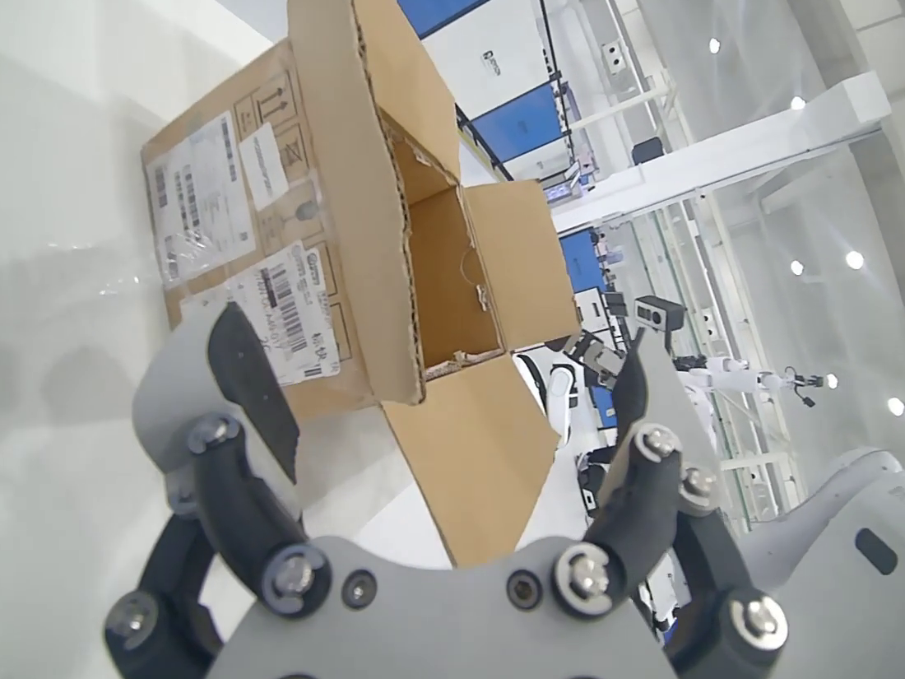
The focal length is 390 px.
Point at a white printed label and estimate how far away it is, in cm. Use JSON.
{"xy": [201, 217], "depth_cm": 27.2}
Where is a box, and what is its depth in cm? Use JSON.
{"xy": [308, 193], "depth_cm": 23.4}
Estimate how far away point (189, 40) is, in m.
0.365
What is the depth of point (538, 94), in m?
3.761
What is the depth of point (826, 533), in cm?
41.2
